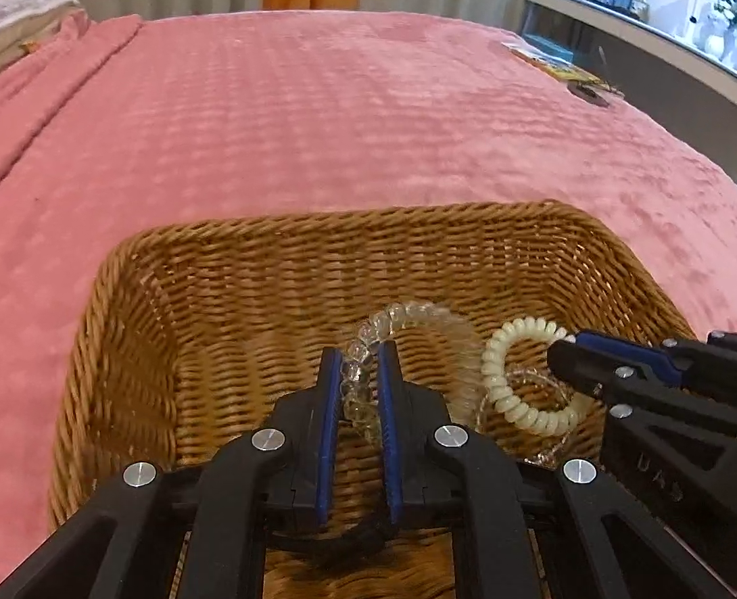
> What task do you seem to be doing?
I seem to be handling coiled hair ties at a basket with the grippers.
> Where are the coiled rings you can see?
In the wicker basket
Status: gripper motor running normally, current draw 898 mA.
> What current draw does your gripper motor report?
898 mA
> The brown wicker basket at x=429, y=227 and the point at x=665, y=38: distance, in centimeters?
Looks like 147.3 centimetres.
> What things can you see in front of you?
I see a wicker basket, coiled hair ties, black and blue grippers, and a pink cover.
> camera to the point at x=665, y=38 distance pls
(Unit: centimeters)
I'd say 93.3 centimetres.
